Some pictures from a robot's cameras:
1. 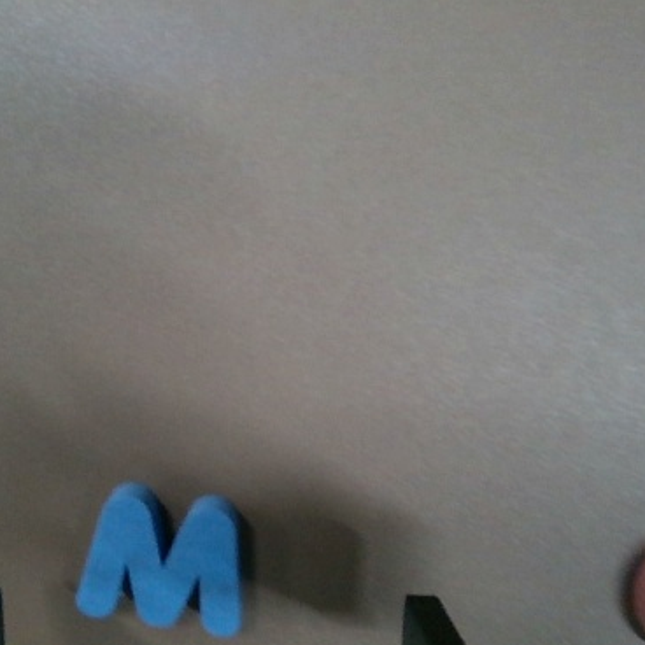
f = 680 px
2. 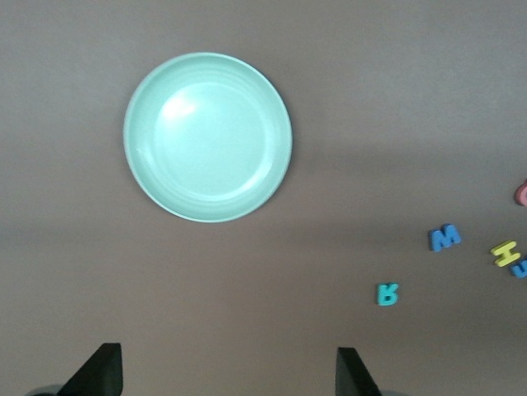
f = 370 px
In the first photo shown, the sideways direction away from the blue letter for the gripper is right.
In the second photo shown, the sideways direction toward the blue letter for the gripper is right.
